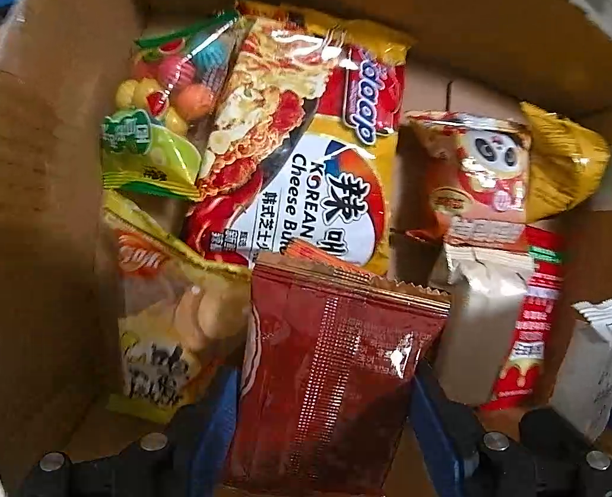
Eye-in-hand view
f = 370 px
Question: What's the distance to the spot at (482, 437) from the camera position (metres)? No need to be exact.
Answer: Roughly 0.07 metres from the viewpoint.

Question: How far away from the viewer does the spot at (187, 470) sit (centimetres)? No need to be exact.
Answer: Around 7 centimetres.

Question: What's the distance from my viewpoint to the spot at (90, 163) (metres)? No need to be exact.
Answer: I'd estimate 0.15 metres.

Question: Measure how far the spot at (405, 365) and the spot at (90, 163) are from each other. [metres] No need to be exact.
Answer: Around 0.17 metres.

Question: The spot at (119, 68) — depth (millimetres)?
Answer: Around 160 millimetres.

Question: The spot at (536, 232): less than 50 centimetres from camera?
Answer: yes

